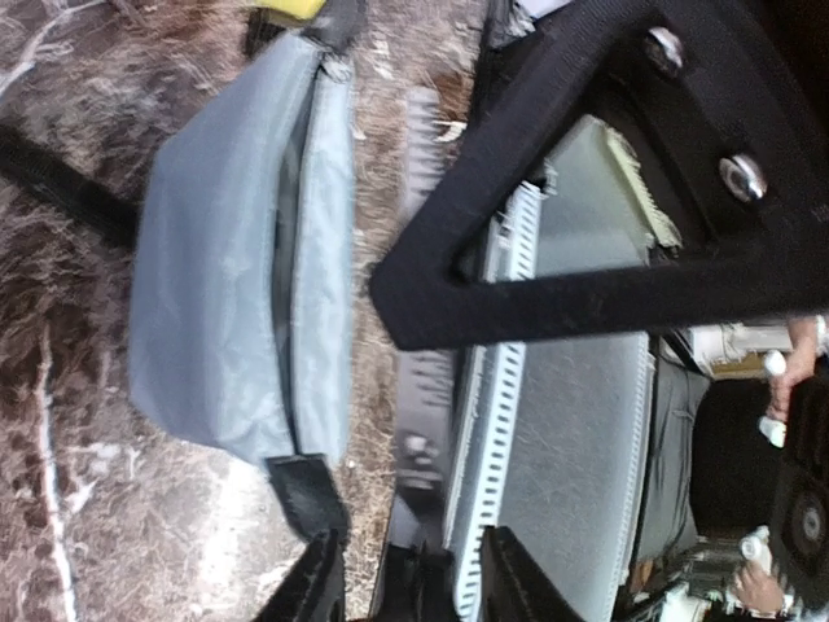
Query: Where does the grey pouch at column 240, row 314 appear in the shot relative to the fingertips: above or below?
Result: above
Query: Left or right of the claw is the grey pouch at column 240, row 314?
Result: left
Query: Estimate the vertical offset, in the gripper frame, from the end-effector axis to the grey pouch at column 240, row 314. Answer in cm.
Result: up: 2.6 cm
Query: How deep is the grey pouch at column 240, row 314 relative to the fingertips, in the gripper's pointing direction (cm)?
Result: 7.3 cm
